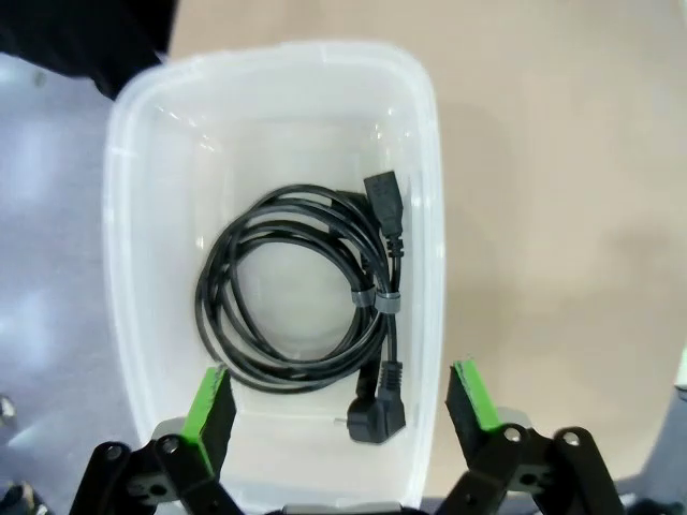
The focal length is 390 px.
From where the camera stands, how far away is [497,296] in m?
0.331

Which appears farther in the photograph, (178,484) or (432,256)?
(432,256)

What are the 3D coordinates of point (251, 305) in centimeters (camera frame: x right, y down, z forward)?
(-7.9, 3.6, 33.5)

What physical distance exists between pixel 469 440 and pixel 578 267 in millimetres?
289

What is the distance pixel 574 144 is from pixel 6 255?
2.069m

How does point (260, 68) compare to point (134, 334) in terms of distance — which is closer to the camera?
point (260, 68)

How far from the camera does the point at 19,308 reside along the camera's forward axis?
1.363 metres

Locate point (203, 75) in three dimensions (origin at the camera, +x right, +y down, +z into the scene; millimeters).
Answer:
(-87, -119, 215)

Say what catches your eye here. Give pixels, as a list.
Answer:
- coiled cable (306,306)

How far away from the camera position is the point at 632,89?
29.3cm

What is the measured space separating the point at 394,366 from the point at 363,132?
18.7 cm

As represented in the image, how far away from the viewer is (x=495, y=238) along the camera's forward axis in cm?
32.5

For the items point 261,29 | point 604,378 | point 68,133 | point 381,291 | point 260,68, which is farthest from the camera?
point 68,133

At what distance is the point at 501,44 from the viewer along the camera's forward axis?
0.299 meters

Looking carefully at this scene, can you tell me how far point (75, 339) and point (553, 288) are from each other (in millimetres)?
1694

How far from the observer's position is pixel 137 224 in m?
0.250

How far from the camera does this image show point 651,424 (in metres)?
0.337

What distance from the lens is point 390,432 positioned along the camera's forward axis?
26.1 cm
